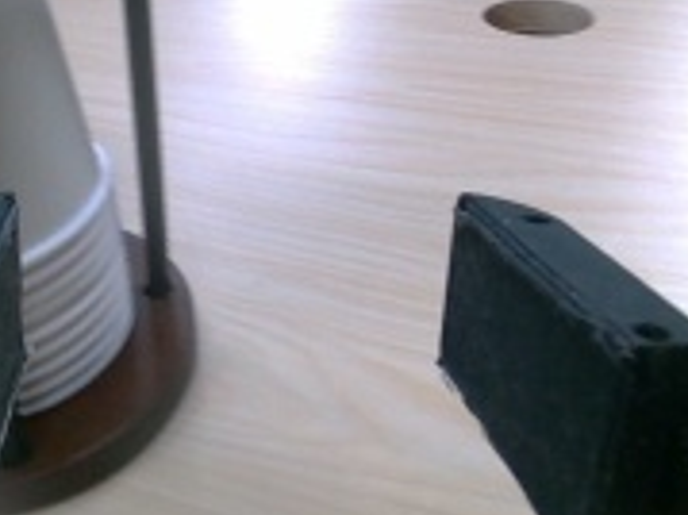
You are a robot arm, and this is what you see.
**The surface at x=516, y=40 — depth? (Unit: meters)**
0.397

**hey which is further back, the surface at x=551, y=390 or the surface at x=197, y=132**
surface at x=197, y=132

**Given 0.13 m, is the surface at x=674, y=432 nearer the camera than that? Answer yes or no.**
Yes

